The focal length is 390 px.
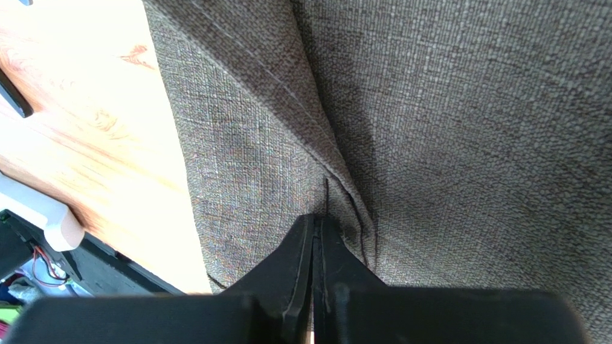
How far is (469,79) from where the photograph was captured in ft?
0.29

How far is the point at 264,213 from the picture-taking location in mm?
149

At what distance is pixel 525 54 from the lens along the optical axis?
8.0 centimetres

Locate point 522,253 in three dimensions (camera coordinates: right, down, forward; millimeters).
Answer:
(58, 22, 103)

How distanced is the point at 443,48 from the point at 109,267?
39.7cm

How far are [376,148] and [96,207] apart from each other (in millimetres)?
276

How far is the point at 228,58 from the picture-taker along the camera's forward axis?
0.314ft

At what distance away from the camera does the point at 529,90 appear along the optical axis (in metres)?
0.08

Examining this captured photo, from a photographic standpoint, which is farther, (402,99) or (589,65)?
(402,99)

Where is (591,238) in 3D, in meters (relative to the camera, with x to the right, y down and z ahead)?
(0.067, 0.016, 0.089)

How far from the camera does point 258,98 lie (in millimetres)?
103

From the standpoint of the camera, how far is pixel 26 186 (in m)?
0.40

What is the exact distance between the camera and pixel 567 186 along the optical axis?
0.09m

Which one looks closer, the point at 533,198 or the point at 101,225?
the point at 533,198

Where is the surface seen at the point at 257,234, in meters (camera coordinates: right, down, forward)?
(-0.020, 0.025, 0.156)

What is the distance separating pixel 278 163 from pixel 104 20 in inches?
4.00

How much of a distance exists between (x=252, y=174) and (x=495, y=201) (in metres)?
0.08

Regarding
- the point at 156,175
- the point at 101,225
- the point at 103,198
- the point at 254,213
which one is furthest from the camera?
the point at 101,225

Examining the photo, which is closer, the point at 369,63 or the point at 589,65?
the point at 589,65

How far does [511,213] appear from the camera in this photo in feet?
0.33

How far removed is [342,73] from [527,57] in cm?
4.5

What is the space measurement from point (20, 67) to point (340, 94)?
230 millimetres

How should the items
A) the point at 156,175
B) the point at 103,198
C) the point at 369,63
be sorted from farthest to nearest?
the point at 103,198
the point at 156,175
the point at 369,63
